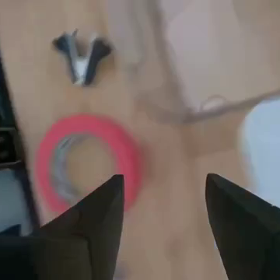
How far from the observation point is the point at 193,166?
0.833 feet

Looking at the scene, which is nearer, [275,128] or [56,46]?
[275,128]

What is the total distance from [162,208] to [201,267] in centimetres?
7.1

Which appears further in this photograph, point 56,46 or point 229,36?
point 56,46

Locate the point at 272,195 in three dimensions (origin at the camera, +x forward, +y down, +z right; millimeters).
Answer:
(226, 51, 121)

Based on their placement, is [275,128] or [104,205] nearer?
[104,205]

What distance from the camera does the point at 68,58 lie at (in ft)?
0.895

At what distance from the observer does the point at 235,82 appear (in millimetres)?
237

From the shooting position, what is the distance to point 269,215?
0.067m

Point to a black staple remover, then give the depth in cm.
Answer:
(82, 54), 28.3 cm

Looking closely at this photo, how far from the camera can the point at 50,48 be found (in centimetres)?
30.0

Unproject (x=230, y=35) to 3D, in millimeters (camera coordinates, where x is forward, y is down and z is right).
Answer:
(236, -99, 85)

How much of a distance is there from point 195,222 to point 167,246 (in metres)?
0.040

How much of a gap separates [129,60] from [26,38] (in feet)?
0.469

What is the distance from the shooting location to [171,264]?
0.263 meters

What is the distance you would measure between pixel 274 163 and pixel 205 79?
101mm

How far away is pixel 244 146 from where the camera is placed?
23.4 cm

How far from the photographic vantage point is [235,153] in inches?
9.37
